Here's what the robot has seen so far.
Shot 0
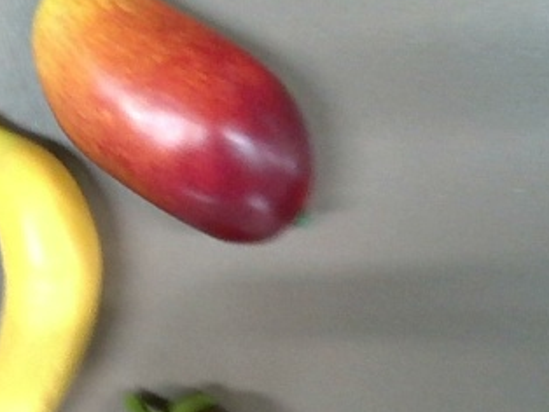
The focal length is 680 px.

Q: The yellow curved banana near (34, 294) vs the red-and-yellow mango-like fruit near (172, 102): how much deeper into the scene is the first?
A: 3.4 centimeters.
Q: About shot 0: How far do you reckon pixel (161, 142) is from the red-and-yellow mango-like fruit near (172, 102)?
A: 1.4 centimeters.
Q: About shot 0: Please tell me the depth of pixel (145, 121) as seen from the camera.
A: 22.5 centimeters.
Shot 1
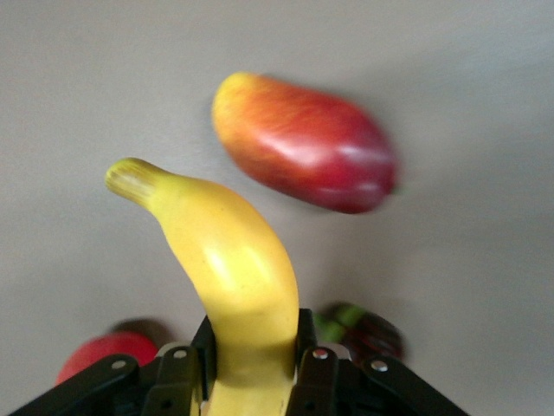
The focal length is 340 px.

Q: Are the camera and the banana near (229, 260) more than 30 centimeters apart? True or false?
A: False.
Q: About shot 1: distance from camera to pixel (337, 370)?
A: 11.1 centimeters.
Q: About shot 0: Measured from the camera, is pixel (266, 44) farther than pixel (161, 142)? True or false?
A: True.
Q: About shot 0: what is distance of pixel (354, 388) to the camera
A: 30.1 centimeters.
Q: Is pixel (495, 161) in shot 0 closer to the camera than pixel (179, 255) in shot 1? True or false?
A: False.
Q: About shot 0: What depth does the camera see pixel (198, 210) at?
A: 23.8 centimeters.
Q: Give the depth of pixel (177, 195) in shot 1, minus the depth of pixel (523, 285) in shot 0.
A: -15.4 centimeters.
